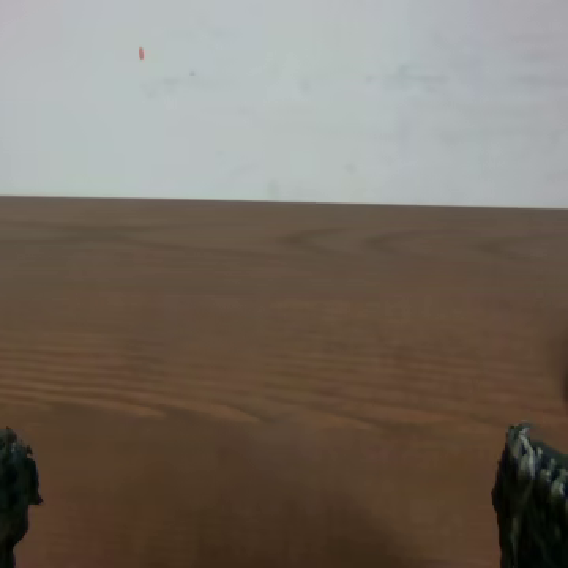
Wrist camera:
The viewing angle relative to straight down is 58°.
